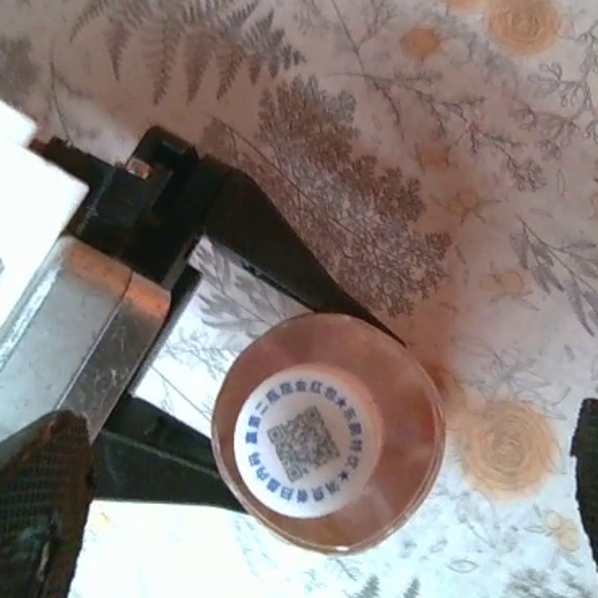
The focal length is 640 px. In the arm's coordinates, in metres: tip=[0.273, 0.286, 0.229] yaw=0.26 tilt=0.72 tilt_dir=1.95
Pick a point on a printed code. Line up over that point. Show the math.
Printed code: at (307, 437)
Spot straight below the gripper: (352, 421)
Gap right in the picture: about -0.009 m
Gap up in the picture: about -0.003 m
Picture right, in the arm's axes = (cos(yaw), sin(yaw)) = (cos(0.26), sin(0.26)) = (0.966, 0.257)
Picture up, in the arm's axes = (-sin(yaw), cos(yaw)) = (-0.257, 0.966)
Move = gap right * picture right + gap up * picture up = -0.009 * (0.966, 0.257) + (-0.003) * (-0.257, 0.966) = (-0.008, -0.005) m
Target = tip + move = (0.273, 0.286) + (-0.008, -0.005) = (0.265, 0.281) m
Distance to move = sqrt((-0.008)^2 + (-0.005)^2) = 0.009 m
Already lined up (within 0.02 m)? 0.009 < 0.02, so yes
